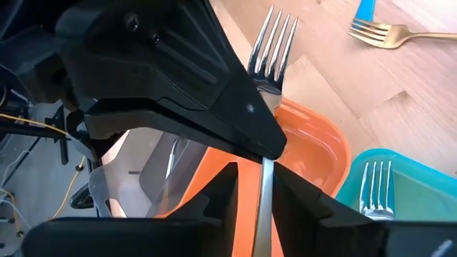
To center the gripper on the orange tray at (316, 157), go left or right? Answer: right
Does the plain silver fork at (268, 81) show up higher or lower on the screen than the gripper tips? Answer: higher
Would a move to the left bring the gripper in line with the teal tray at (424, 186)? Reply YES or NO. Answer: NO
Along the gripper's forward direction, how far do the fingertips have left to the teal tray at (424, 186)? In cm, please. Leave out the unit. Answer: 6.9
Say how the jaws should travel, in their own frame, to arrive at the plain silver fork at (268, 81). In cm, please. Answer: right 0.8, up 4.0 and forward 1.7
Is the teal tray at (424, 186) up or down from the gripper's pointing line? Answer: down
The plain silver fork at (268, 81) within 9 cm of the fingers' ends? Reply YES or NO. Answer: YES
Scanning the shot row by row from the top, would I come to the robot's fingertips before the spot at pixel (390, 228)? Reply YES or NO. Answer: YES
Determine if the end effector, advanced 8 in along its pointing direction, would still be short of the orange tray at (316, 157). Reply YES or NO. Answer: NO
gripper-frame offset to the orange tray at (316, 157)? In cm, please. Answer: right 8.1, down 5.5 and forward 12.5
